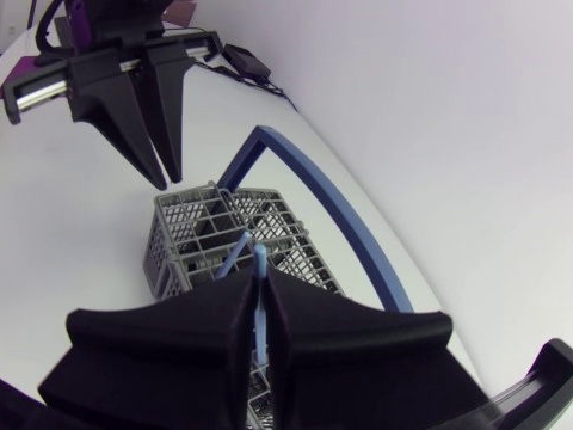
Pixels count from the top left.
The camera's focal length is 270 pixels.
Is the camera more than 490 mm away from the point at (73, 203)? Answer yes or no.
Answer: no
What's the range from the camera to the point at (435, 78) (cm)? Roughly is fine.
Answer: approximately 55 cm
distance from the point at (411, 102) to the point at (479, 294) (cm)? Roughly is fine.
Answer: approximately 51 cm
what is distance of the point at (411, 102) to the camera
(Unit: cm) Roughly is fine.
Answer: approximately 61 cm
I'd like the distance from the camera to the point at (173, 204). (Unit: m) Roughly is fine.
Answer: approximately 0.22 m
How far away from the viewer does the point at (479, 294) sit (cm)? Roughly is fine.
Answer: approximately 52 cm
